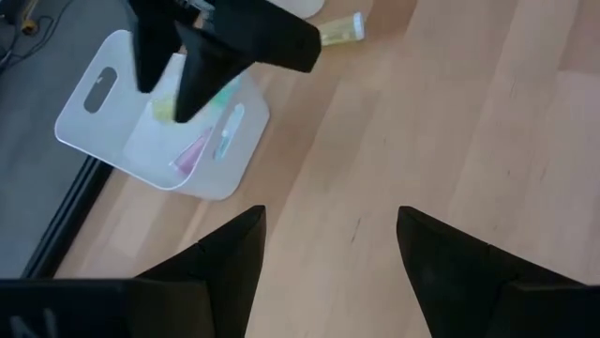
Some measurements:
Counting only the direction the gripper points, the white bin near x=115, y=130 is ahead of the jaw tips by 25.1 cm.
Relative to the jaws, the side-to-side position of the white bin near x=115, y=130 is 23.0 cm to the left.
